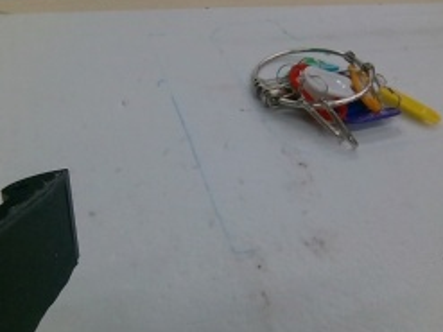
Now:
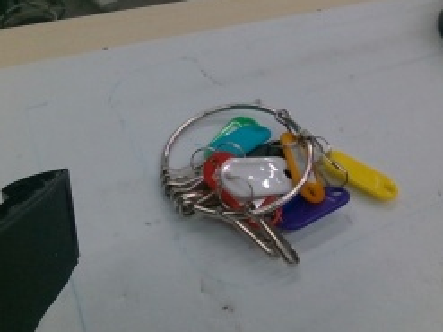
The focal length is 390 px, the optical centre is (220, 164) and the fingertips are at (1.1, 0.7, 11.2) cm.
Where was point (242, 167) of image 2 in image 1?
[320, 72]
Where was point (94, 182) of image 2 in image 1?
[200, 82]
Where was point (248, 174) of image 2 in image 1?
[325, 77]
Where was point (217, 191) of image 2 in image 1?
[299, 89]
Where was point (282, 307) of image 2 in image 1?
[344, 170]
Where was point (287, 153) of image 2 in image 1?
[353, 75]
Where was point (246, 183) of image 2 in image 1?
[323, 82]
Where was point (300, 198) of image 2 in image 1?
[361, 103]
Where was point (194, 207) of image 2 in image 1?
[280, 99]
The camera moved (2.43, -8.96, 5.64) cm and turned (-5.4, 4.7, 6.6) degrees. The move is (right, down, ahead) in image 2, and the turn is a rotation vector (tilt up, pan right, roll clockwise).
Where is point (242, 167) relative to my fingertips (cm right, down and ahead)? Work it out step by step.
Match in image 1: (320, 72)
Lens distortion: small
Corrected for the turn = (320, 72) rotated by (5.4, -4.7, -6.6) degrees = (275, 25)
Disparity in y = 25 − 167 = -142 px
Pixels from centre = 25 − 164 = -139 px
Depth = (focal length × move down − pixels from centre × move ahead) / disparity = (390 × (-8.96) − (-139) × 5.64) / (-142) = (-3494.4 − (-783.96)) / (-142) = -2710.44 / (-142) = 19.1 cm
Right of the camera = (x − centre x) × depth / focal length = (242 − 220) × 19.1 / 390 = 1.1 cm
Down from the camera = (y − centre y) × depth / focal length = (167 − 164) × 19.1 / 390 = 0.1 cm
Offset = (right, down, depth) − fingertips = (1.1, 0.1, 19.1) − (1.1, 0.7, 11.2) = (0.0, -0.6, 7.9) cm
Would closing now pinch that exact spot? no
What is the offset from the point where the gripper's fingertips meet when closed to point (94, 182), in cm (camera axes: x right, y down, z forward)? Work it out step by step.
Match in image 1: (200, 82)
Lens distortion: small
Corrected for the turn = (200, 82) rotated by (5.4, -4.7, -6.6) degrees = (155, 47)
Disparity in y = 47 − 182 = -135 px
Pixels from centre = 47 − 164 = -117 px
Depth = (focal length × move down − pixels from centre × move ahead) / disparity = (390 × (-8.96) − (-117) × 5.64) / (-135) = (-3494.4 − (-659.88)) / (-135) = -2834.52 / (-135) = 21.0 cm
Right of the camera = (x − centre x) × depth / focal length = (94 − 220) × 21.0 / 390 = -6.8 cm
Down from the camera = (y − centre y) × depth / focal length = (182 − 164) × 21.0 / 390 = 1.0 cm
Offset = (right, down, depth) − fingertips = (-6.8, 1.0, 21.0) − (1.1, 0.7, 11.2) = (-7.9, 0.3, 9.8) cm
Would closing now pinch that exact spot? no
